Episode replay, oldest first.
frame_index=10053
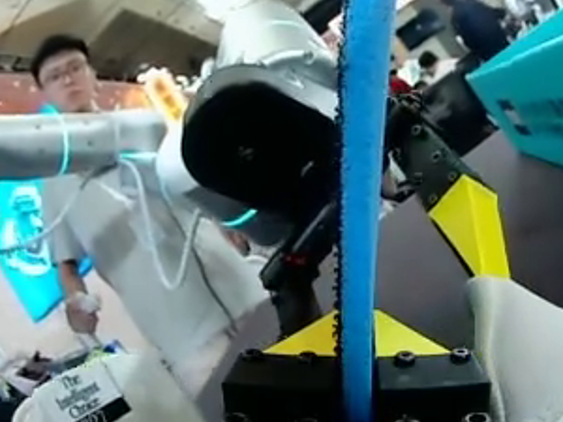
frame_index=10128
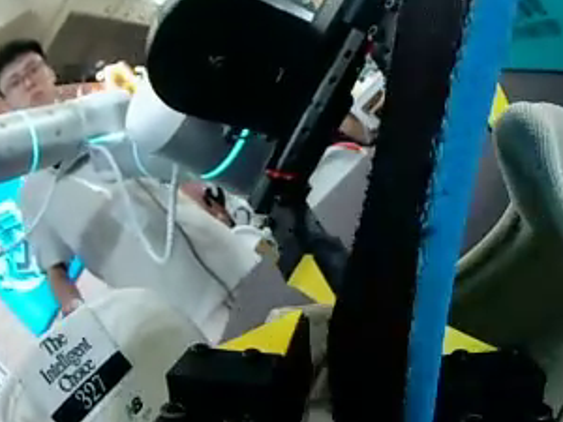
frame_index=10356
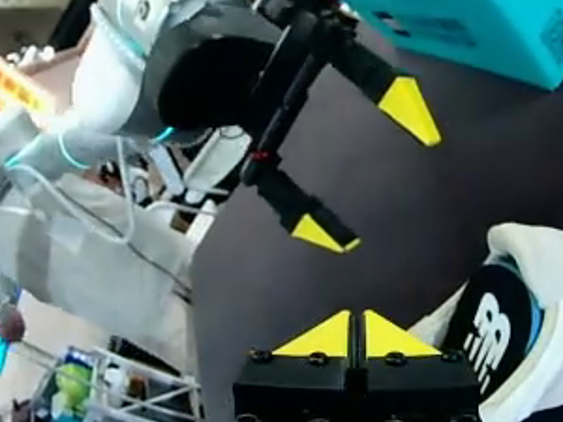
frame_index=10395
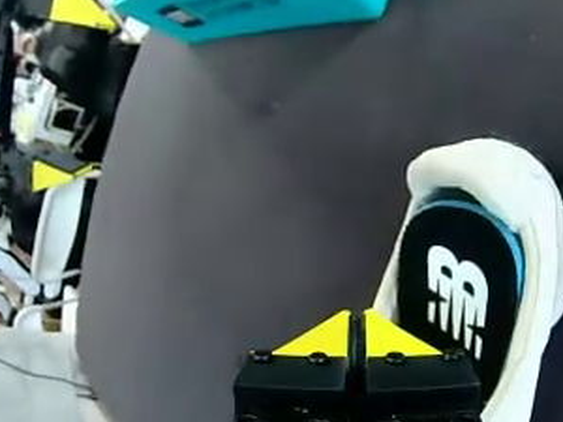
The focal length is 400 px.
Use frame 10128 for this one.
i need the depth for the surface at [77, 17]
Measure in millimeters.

4849 mm

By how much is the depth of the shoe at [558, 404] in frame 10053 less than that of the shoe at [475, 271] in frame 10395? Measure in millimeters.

75 mm

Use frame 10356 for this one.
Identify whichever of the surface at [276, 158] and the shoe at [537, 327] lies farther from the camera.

The surface at [276, 158]

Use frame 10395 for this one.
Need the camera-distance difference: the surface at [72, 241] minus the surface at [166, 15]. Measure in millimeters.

801 mm

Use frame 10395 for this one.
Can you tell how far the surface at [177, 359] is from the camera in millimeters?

450 mm

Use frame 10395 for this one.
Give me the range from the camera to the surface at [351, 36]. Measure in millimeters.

327 mm

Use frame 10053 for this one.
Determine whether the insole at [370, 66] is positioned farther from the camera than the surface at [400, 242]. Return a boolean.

False

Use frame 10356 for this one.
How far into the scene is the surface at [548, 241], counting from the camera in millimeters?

160 mm

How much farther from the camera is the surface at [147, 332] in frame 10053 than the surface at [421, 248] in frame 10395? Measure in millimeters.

825 mm

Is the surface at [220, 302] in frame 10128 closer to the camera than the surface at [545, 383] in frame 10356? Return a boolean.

False

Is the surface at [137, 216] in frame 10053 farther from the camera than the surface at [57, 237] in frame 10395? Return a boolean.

False

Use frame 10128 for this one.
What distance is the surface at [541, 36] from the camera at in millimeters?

282 mm

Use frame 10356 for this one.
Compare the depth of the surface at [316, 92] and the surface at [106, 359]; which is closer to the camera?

The surface at [316, 92]

